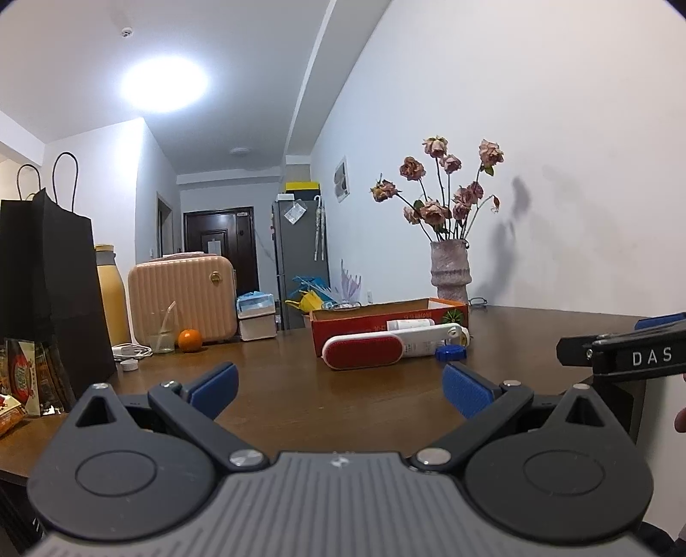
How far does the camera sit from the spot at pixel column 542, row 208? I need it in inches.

32.5 inches

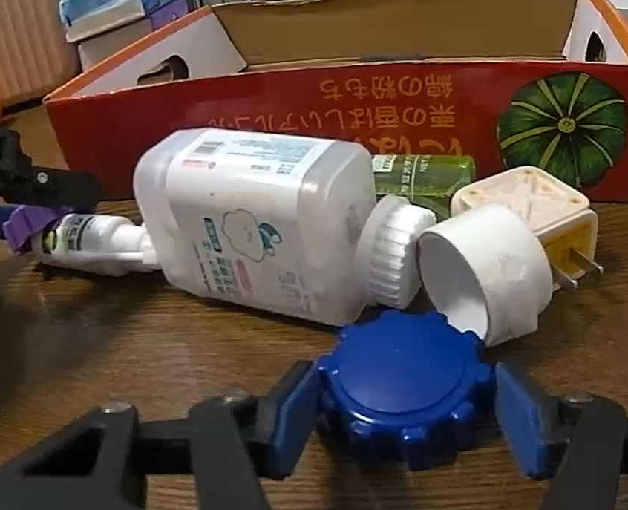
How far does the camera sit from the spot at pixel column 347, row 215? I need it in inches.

7.0 inches

